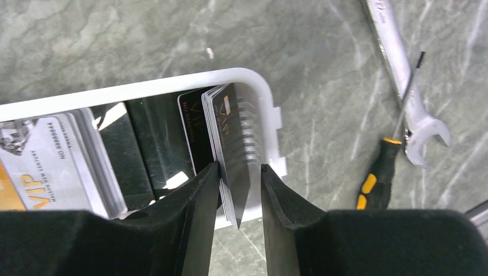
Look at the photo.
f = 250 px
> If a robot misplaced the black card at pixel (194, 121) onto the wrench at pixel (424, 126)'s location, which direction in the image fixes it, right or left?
left
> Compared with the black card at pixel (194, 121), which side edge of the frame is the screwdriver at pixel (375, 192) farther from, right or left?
left
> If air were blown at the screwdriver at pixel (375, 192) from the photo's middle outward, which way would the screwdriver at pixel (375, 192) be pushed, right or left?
right
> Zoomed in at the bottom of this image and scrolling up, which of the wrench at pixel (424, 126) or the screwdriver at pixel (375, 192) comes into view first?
the screwdriver
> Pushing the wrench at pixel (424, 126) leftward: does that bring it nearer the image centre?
yes
